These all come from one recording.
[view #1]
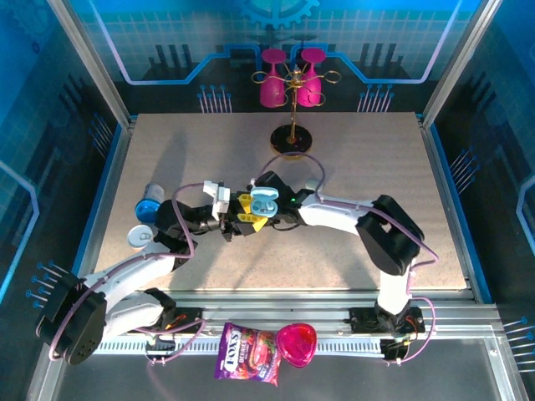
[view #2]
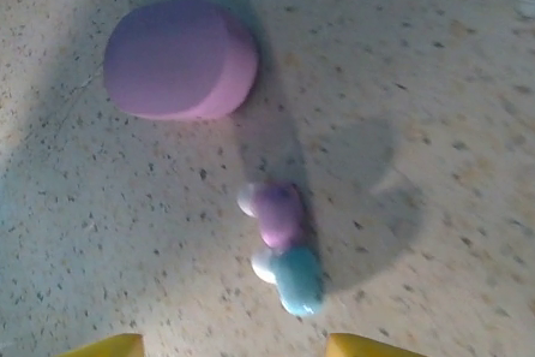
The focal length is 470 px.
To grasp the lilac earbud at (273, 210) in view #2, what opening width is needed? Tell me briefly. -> Roughly 0.6 inches.
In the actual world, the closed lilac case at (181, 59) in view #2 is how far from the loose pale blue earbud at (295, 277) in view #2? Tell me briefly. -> Best guess: 3.1 inches.
